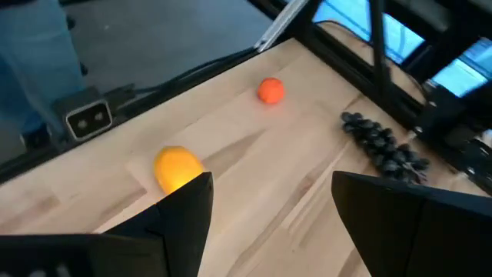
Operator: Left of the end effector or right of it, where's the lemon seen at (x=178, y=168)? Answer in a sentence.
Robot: In the photo, the lemon seen at (x=178, y=168) is found to the left of the gripper.
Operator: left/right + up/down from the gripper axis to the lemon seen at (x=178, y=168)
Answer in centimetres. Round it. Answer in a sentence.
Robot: To center the lemon seen at (x=178, y=168) on the tool axis, the gripper moves 9 cm left and 7 cm down.
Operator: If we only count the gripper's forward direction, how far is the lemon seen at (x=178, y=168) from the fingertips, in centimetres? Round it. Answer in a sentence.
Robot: The fingertips would draw even with the lemon seen at (x=178, y=168) after a forward move of 14 cm.
